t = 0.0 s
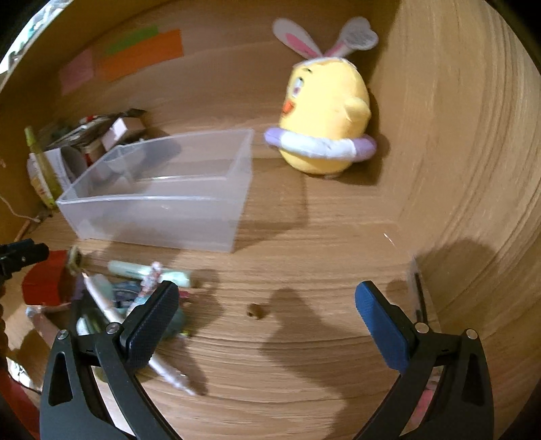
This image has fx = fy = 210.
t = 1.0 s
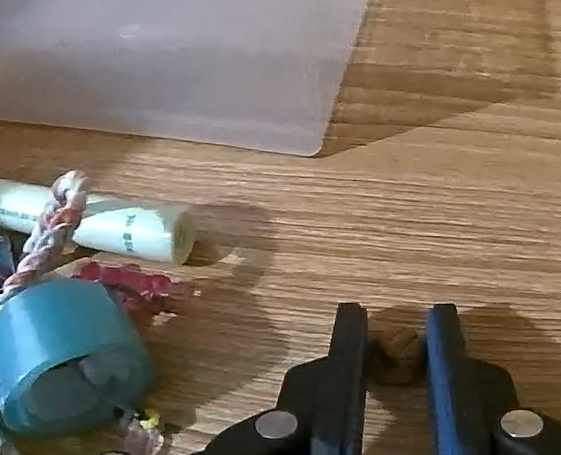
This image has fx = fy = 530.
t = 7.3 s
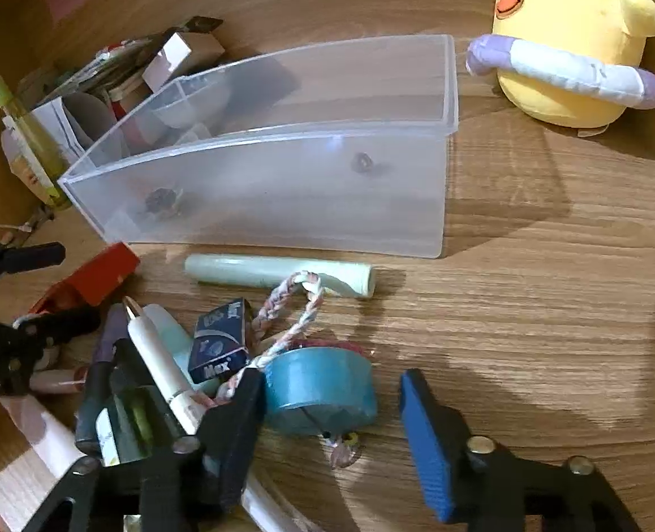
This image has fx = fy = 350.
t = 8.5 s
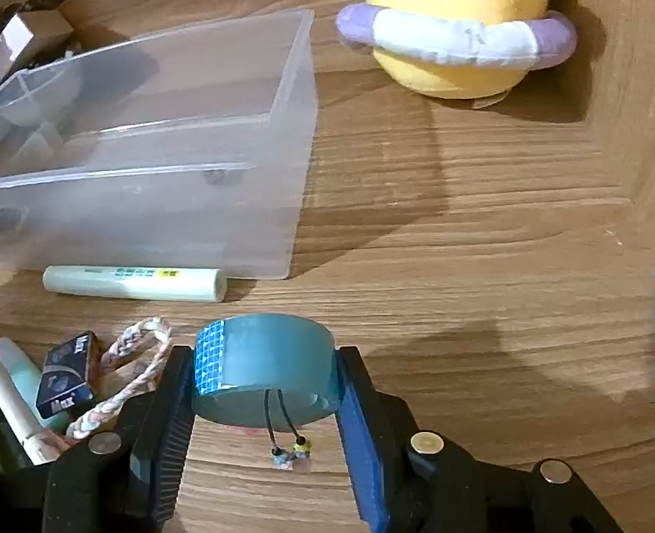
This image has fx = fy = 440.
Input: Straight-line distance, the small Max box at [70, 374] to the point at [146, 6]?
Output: ~35.1 centimetres
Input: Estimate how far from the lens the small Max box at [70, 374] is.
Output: ~15.6 centimetres
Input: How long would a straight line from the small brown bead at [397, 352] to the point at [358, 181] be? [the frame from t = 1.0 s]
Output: ~5.8 centimetres
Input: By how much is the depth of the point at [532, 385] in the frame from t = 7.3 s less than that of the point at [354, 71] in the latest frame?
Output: 21.7 centimetres
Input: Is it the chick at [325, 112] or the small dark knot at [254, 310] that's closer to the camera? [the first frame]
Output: The small dark knot
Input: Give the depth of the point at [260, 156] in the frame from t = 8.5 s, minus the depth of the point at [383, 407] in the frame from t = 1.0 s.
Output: 2.7 centimetres
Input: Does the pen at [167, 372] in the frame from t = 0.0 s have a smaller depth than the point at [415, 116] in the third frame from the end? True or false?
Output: True
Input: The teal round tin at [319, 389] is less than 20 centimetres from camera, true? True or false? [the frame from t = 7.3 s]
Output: True
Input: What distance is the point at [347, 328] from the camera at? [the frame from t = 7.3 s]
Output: ~15.3 centimetres
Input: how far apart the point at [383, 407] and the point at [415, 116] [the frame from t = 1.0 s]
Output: ~9.7 centimetres
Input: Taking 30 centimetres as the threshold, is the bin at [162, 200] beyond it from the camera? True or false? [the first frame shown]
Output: False
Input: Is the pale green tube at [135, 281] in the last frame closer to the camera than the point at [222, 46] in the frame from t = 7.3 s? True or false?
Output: True
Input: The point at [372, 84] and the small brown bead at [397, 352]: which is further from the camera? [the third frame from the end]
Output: The point at [372, 84]
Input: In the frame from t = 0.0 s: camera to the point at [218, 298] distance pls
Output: ~16.9 centimetres
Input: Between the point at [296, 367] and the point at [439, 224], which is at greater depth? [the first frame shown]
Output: The point at [439, 224]
